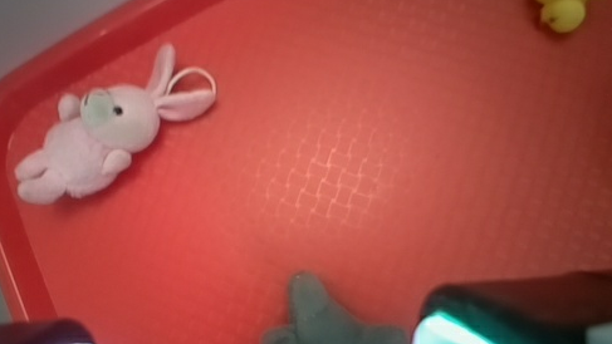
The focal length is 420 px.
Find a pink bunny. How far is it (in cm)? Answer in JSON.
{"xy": [106, 126], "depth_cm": 20.1}
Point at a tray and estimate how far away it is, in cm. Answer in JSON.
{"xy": [402, 141], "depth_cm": 21.0}
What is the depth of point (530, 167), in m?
0.201
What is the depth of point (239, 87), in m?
0.222
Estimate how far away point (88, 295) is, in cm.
22.4
